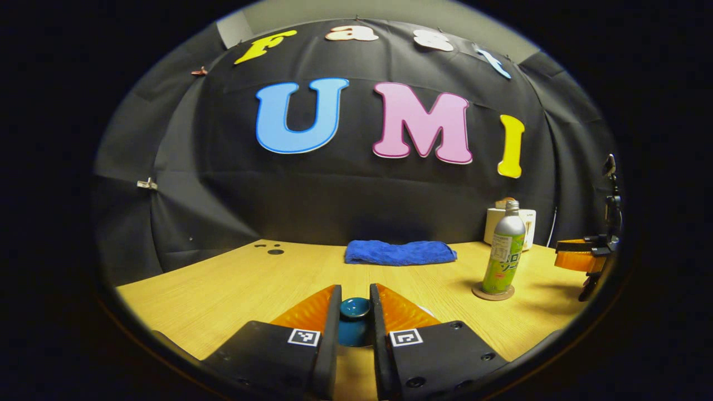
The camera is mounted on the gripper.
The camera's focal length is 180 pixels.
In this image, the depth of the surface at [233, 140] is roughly 49.4 centimeters.
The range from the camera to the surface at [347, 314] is 10.1 centimeters.
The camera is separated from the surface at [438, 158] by 54.3 centimeters.
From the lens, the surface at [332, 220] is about 60.8 centimeters away.
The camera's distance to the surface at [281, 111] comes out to 47.8 centimeters.
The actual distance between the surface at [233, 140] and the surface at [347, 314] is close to 68.6 centimeters.
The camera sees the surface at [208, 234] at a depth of 51.7 centimeters.
